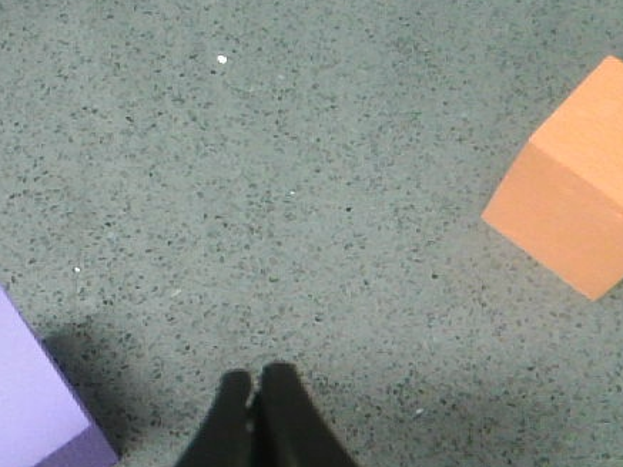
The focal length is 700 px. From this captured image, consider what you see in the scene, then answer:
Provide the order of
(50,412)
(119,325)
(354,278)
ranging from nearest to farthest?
(50,412), (119,325), (354,278)

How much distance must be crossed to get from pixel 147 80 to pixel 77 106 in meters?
0.037

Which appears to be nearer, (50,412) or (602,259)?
(50,412)

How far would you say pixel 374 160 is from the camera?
33.6cm

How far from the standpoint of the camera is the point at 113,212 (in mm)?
309

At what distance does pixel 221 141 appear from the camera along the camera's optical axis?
33.3 centimetres

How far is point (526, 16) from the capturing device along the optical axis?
0.389 m

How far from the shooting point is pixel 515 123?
35.5 centimetres

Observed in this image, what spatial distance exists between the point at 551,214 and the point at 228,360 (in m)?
0.143

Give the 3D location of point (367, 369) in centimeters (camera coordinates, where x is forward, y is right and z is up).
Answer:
(28.9, 2.2, -5.5)

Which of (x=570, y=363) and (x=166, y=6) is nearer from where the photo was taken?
(x=570, y=363)

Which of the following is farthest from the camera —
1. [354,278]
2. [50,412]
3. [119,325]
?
[354,278]

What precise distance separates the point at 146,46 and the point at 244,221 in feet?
0.371

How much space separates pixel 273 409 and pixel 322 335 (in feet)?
0.648

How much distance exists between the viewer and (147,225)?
0.308m

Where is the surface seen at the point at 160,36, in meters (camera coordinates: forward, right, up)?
(0.358, -0.078, 0.102)

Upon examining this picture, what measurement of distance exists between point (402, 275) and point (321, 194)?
0.173 ft

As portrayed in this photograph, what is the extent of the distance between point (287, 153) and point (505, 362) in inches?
5.27

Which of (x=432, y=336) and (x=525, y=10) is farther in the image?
(x=525, y=10)

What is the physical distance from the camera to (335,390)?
0.284 meters

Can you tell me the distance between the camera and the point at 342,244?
1.031 feet

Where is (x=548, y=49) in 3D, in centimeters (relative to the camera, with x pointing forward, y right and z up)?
(38.0, 12.3, 9.7)

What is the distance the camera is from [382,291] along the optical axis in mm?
306
